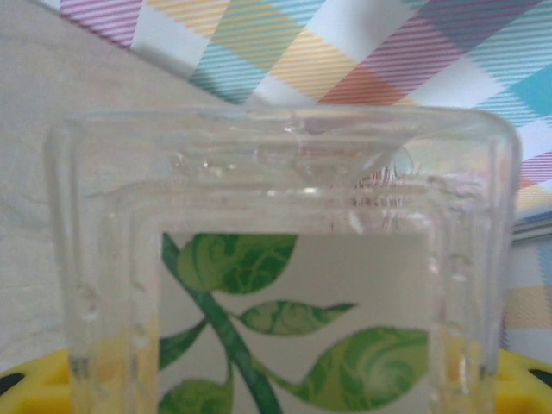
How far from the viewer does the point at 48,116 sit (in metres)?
0.38

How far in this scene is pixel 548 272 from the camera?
71.3 cm

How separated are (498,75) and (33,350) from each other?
60.2cm

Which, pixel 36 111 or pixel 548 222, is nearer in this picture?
pixel 36 111

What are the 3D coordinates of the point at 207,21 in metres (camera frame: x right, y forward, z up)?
(-0.078, 0.412, 0.229)

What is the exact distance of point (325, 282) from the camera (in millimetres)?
39

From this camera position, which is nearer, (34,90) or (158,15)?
(34,90)

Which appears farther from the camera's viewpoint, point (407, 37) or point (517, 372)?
point (407, 37)

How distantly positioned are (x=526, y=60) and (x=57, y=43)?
56.9 cm

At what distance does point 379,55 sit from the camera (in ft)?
1.39

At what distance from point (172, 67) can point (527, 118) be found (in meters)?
0.51

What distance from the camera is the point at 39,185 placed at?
356 millimetres

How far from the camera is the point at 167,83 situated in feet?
1.56

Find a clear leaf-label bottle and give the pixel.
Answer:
(285, 284)

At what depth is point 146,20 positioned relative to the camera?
421mm

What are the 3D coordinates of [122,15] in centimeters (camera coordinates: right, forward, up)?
(-18.6, 42.0, 24.1)

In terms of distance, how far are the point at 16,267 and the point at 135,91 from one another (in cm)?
25.3

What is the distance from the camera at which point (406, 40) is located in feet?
1.31
